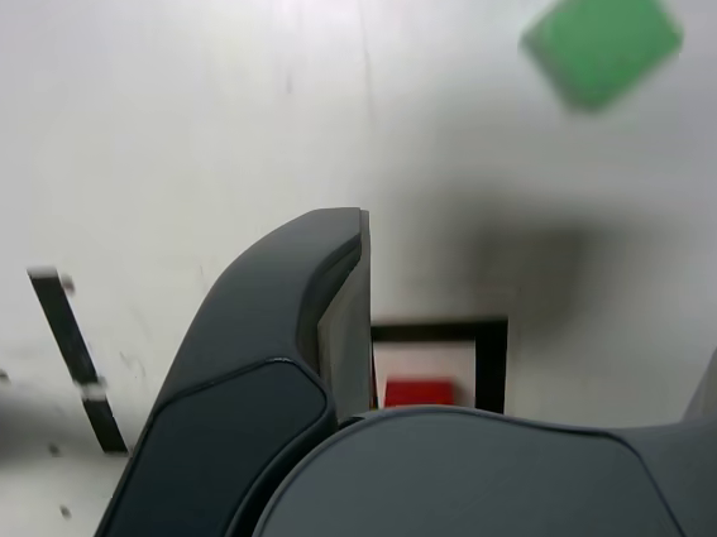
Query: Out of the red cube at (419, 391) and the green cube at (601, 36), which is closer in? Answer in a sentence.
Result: Depth-wise, of the red cube at (419, 391) and the green cube at (601, 36), the nearer is the green cube.
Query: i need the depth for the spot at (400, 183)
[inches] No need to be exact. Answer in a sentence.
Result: The spot at (400, 183) is at a depth of 10 inches.
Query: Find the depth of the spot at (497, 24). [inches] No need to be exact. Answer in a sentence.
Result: The spot at (497, 24) has a depth from the camera of 9 inches.
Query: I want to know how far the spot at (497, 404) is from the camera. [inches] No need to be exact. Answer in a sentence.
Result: The camera sees the spot at (497, 404) at a depth of 12 inches.
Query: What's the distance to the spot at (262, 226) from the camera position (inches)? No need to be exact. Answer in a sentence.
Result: The z-distance from the camera to the spot at (262, 226) is 11 inches.
